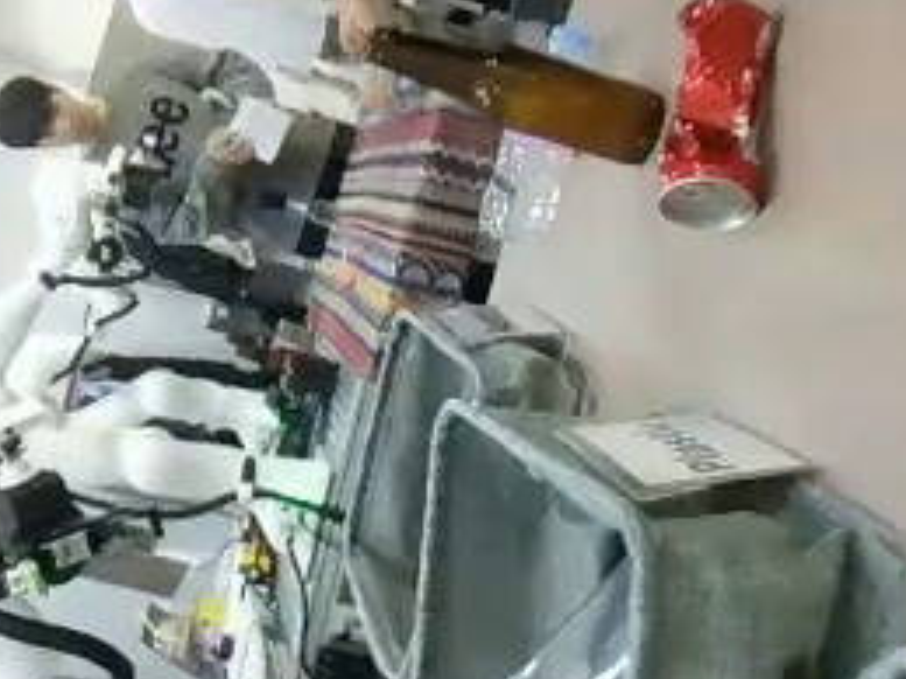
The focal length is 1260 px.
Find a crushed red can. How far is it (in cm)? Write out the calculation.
Pixel: (711, 148)
Edges: (673, 108), (764, 116)
Size in the image = √((764 − 673)² + (116 − 108)²) = 91 px
Physical size ≈ 4.8 cm
Distance = focal length × physical size / size in the image = 1260 × 4.8 / 91 = 66.5 cm
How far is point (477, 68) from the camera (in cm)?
74.9
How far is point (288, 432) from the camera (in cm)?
297.3
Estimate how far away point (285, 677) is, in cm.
261.4
